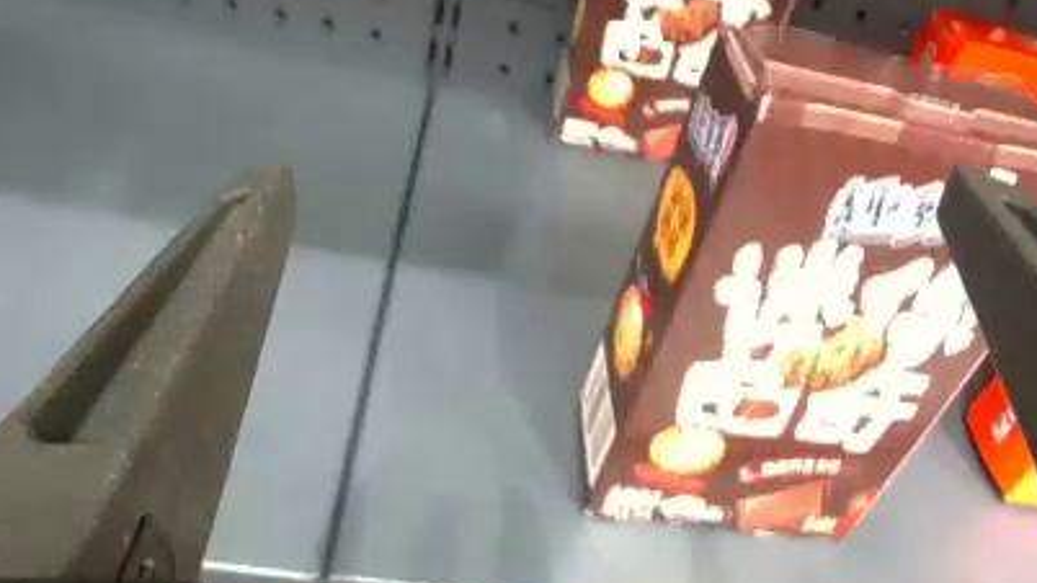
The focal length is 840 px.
1. Taking x to grow rightward, would the offset dx = x_centre - x_object for the brown box at x=788, y=349 be negative or positive?
Negative
2. Mirror this picture across its vertical midline: is the brown box at x=788, y=349 now left or right of centre?
Left
